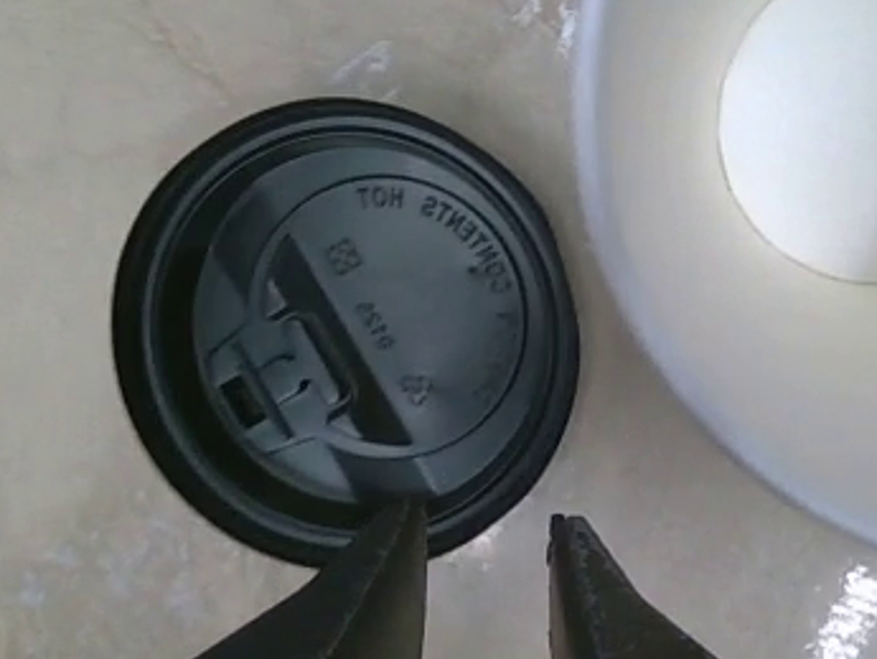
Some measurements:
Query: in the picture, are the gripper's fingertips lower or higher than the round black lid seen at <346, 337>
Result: lower
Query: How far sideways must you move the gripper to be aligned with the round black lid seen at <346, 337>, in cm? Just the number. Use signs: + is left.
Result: +3.2
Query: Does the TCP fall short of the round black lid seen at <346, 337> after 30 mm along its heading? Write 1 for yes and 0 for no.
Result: 1
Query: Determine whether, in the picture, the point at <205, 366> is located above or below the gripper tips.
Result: above
